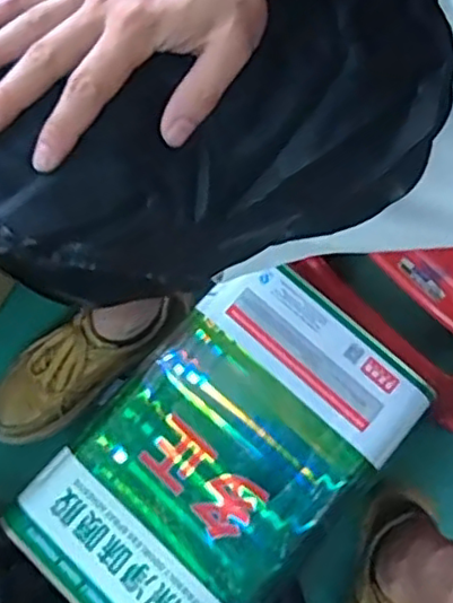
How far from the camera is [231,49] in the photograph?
0.36 m

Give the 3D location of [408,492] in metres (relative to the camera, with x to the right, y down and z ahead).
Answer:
(0.217, 0.225, 0.829)

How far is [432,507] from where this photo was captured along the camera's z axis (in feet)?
2.65

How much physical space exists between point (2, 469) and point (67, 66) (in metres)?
0.65

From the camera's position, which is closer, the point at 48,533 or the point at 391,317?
the point at 48,533

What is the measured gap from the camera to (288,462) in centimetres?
64.4

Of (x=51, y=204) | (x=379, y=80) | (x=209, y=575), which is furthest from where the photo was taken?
(x=209, y=575)

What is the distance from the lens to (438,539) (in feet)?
2.23

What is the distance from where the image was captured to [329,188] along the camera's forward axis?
1.392 feet

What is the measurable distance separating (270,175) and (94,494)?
36.9 cm

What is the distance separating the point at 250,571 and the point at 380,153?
1.277ft

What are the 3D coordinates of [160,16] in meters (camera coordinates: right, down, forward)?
(-0.034, -0.150, 0.352)

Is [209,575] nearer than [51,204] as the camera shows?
No

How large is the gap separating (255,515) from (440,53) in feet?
1.38

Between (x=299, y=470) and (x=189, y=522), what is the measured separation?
0.11 metres

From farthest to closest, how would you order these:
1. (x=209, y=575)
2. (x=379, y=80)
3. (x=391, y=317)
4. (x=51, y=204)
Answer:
(x=391, y=317) → (x=209, y=575) → (x=379, y=80) → (x=51, y=204)

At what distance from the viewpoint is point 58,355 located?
2.625 feet

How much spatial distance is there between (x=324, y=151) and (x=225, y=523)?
1.197 ft

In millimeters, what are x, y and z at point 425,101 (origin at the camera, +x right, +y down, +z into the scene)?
(126, -127, 420)

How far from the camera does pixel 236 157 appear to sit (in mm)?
396

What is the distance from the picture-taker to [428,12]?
424 millimetres

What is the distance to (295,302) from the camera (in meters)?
0.67

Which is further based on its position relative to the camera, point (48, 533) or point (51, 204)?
point (48, 533)
